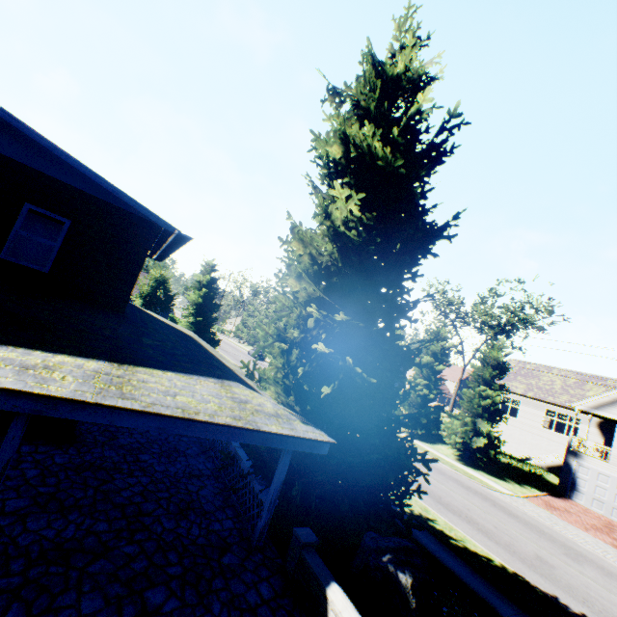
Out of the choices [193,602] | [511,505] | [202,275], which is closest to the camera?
[193,602]

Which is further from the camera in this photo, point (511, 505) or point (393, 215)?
point (511, 505)

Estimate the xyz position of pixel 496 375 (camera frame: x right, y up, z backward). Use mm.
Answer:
(15889, -5677, -26141)

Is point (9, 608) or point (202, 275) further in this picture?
point (202, 275)

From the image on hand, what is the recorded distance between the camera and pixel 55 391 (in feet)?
15.6

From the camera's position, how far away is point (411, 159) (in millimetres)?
8406

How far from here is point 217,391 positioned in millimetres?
7223

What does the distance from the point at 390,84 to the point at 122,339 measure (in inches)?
408

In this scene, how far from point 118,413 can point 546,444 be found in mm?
37119

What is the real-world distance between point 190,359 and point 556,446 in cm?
3516

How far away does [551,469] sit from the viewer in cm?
2844

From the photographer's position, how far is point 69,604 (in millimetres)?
4734

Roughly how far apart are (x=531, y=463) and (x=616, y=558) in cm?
1634

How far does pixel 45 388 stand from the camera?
15.5 feet

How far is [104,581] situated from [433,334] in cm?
3076

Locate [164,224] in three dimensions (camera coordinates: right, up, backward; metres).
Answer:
(-4.41, 2.58, -9.44)

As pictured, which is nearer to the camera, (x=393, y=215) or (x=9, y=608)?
(x=9, y=608)

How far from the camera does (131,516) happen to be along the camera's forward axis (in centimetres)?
700

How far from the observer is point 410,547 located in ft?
24.9

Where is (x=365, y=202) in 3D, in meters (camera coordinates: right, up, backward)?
(1.72, 3.16, -9.23)

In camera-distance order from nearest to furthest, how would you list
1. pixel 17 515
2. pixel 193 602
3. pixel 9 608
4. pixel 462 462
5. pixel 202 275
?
pixel 9 608 < pixel 193 602 < pixel 17 515 < pixel 462 462 < pixel 202 275

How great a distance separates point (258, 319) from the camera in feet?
228

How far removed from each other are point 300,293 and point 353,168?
4.01 metres
